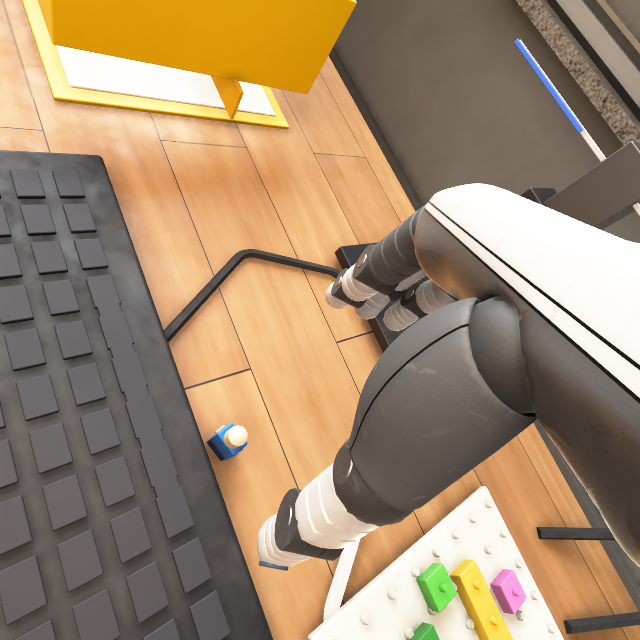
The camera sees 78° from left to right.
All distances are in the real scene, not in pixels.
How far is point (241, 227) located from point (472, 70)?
169.6cm

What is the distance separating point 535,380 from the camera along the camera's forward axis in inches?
3.37

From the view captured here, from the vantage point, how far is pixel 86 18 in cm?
40.3

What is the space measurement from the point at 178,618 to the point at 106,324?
248mm

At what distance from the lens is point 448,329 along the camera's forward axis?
10.2cm

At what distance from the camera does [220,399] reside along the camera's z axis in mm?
412

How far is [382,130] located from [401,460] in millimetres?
2301

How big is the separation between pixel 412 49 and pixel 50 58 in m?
1.894

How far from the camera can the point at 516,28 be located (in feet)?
5.038

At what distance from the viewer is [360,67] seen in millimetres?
2157

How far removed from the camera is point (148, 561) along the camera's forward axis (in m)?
0.305

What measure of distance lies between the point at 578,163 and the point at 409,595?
5.339ft

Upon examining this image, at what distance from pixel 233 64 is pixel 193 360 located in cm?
39.5

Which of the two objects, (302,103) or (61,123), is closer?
(61,123)

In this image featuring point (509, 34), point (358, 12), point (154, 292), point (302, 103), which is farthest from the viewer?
point (358, 12)

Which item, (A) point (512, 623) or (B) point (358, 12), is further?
(B) point (358, 12)

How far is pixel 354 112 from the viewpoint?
808mm

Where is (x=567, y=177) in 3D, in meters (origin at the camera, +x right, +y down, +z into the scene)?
(0.950, -0.547, 1.500)

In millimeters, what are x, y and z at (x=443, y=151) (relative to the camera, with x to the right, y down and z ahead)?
(592, -808, 1874)

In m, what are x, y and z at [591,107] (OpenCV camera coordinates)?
(0.973, -0.762, 1.401)

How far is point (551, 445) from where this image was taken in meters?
1.707

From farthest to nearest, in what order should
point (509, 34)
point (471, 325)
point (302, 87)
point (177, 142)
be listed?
point (509, 34), point (302, 87), point (177, 142), point (471, 325)

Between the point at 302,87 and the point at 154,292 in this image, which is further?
the point at 302,87
